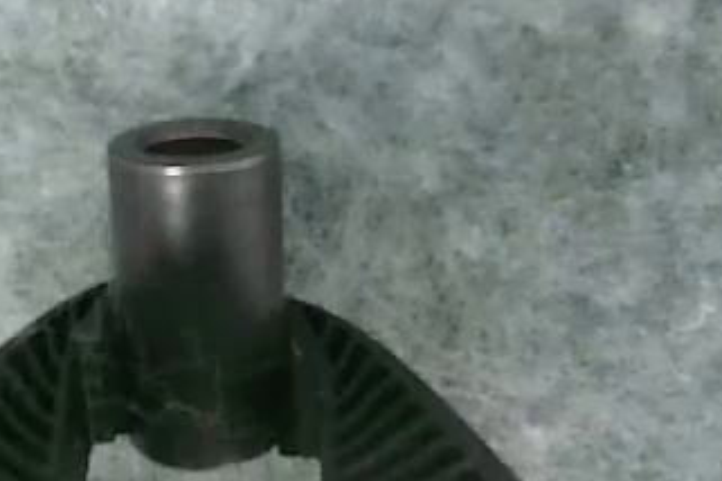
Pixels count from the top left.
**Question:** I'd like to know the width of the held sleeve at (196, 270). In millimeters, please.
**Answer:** 19 mm

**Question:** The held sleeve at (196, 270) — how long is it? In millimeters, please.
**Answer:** 38 mm

